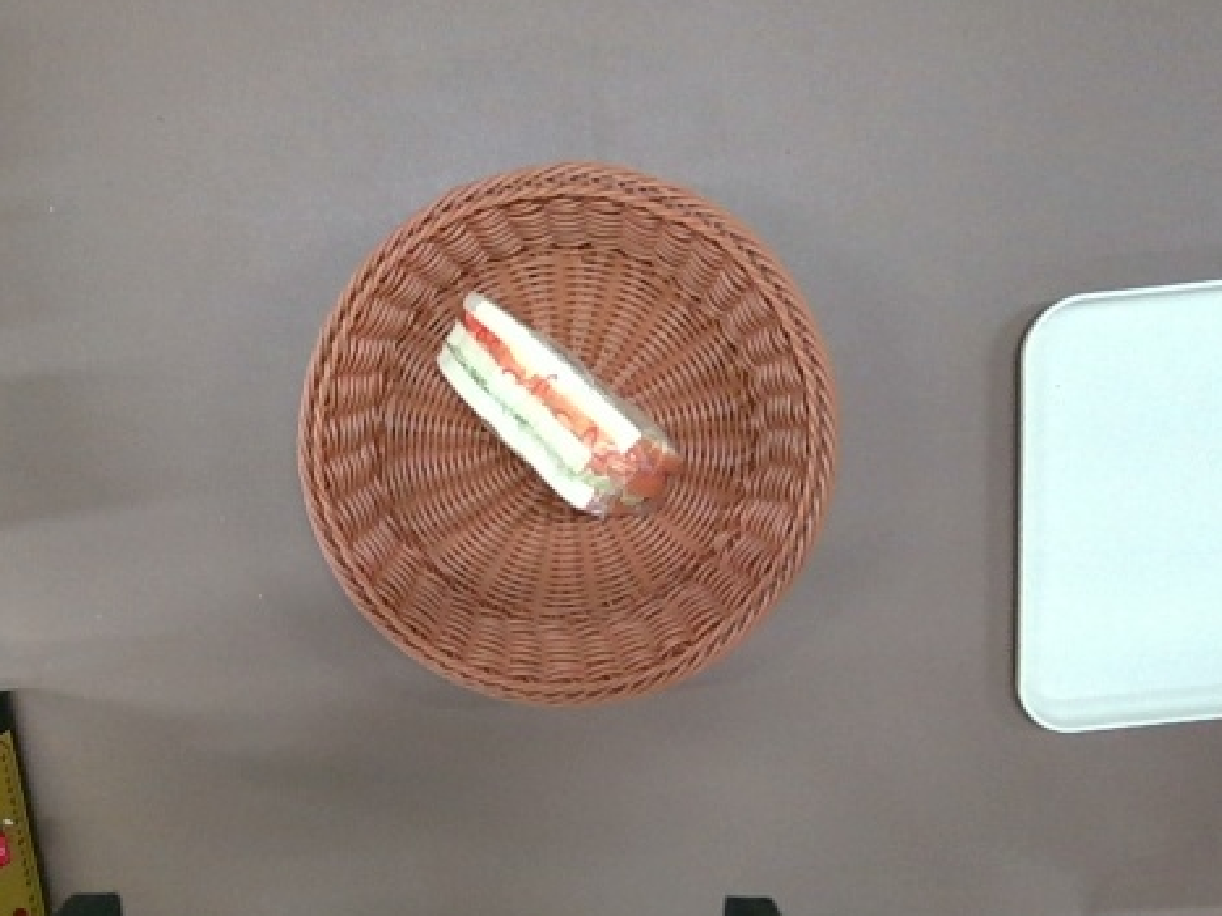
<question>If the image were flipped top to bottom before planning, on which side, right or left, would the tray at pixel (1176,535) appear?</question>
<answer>right</answer>
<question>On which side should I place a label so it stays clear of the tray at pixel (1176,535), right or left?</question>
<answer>left</answer>
